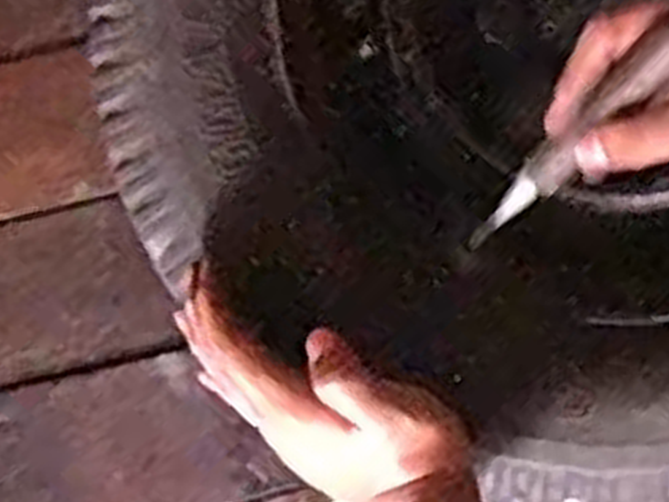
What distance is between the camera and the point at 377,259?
575 mm

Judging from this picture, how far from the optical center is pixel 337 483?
0.529 metres

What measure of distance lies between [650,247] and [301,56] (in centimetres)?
19.4

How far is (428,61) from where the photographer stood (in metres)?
0.598

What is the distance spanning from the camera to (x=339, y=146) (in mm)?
589

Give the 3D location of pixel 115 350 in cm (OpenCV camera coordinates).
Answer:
(-12.4, 5.8, 74.2)

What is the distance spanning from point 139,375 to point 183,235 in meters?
0.165

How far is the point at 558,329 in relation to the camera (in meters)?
0.563

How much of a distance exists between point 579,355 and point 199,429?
258 millimetres

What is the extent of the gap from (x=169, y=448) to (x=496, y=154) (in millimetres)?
273

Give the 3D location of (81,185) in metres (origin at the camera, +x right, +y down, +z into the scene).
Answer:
(-0.148, -0.040, 0.765)

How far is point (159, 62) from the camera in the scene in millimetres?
605

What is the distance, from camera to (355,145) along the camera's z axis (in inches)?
23.18

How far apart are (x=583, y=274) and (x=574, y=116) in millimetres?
110

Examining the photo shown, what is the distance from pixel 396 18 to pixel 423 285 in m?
0.136

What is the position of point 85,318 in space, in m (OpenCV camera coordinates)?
(-0.143, 0.039, 0.750)

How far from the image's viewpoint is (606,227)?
567 millimetres

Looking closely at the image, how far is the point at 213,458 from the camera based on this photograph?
718 millimetres
